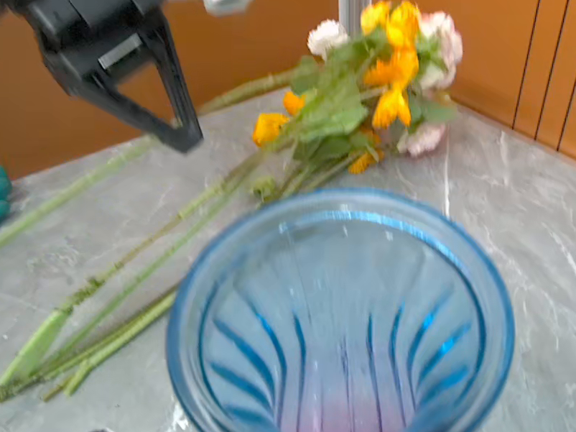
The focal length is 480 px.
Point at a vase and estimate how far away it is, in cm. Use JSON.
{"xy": [291, 292], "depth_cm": 18.0}
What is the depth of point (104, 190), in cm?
56.5
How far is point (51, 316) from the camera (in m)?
0.412
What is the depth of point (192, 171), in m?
0.594
